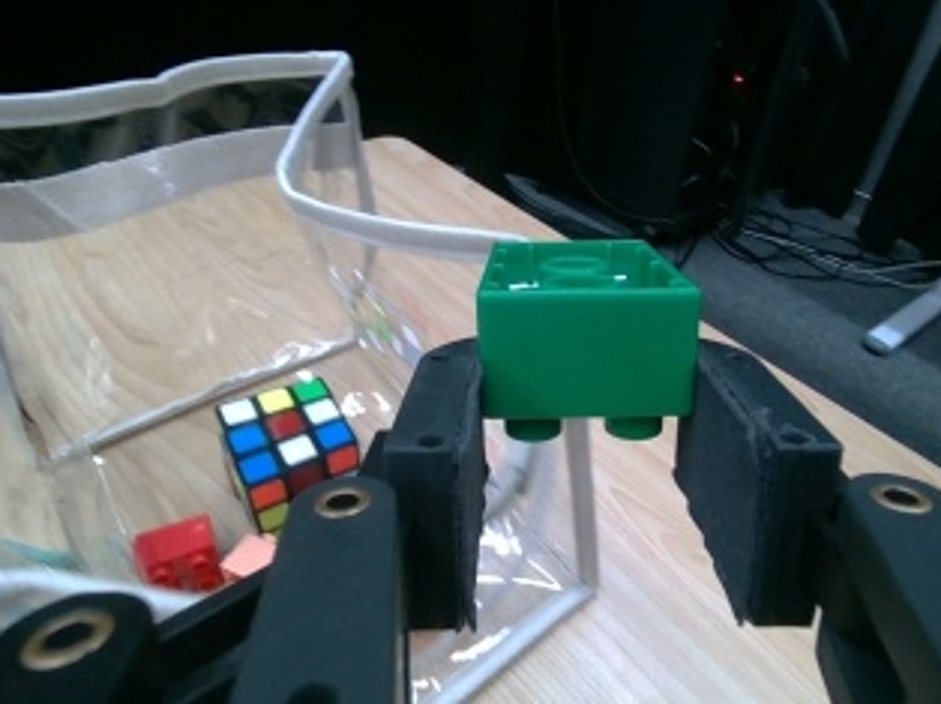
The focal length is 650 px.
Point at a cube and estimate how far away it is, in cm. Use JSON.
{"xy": [289, 441], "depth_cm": 31.3}
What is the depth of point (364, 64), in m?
1.47
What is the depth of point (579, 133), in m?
1.72
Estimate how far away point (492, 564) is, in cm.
33.8
